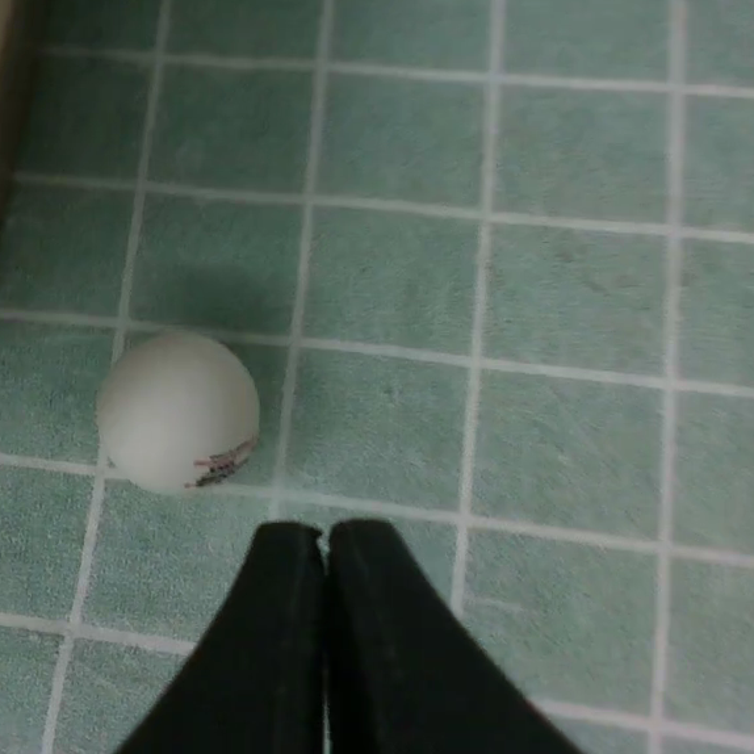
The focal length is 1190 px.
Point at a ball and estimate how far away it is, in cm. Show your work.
Position in the image: (177, 410)
Edge pixels: (96, 411), (259, 411)
Apparent size = 259 - 96 = 163 px
Physical size: about 4.0 cm
Depth = focal length * physical size / apparent size = 1190 * 4.0 / 163 = 29.2 cm
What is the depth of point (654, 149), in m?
0.325
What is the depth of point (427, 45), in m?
0.340
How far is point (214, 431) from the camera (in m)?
0.284
